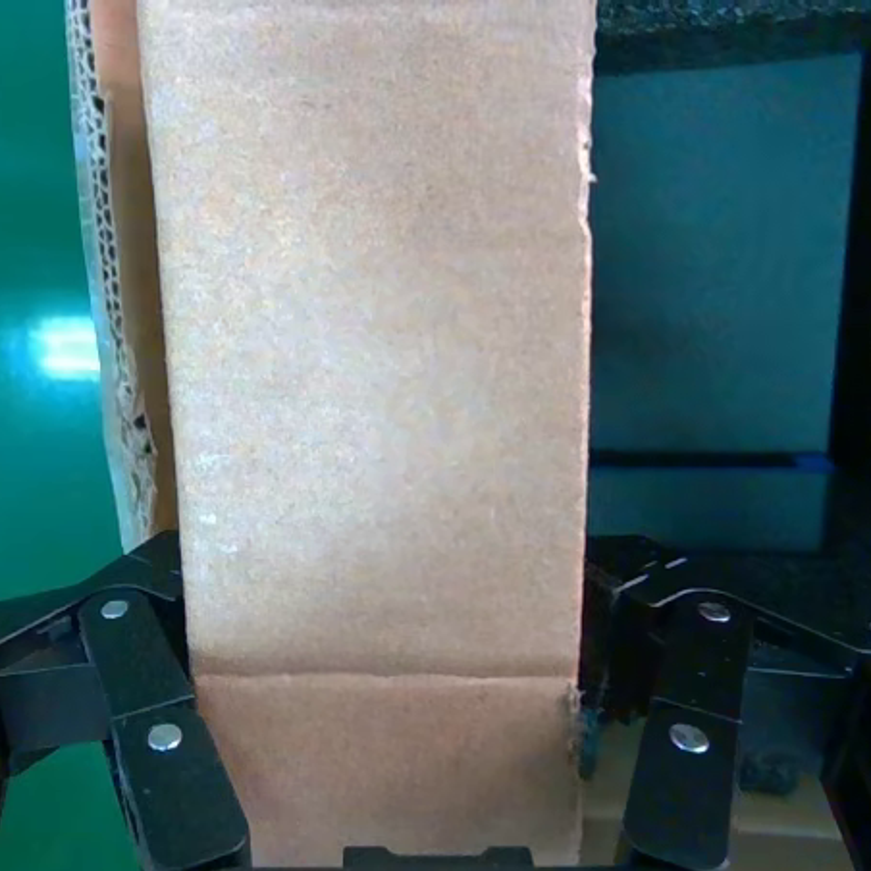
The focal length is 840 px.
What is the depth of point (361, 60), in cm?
10.5
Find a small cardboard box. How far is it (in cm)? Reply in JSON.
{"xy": [372, 369], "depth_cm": 11.3}
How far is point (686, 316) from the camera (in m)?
0.414
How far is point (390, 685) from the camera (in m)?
0.121
